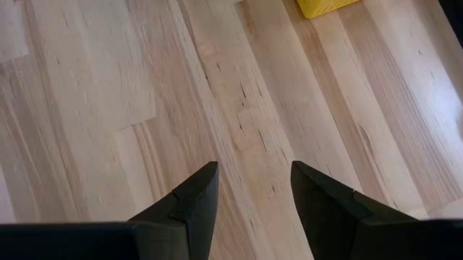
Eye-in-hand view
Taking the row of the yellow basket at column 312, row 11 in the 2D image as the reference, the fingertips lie below it.
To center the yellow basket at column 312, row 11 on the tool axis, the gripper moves 2.1 in to the right and 3.2 in up.
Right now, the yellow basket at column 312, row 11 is 6.3 in from the gripper tips.
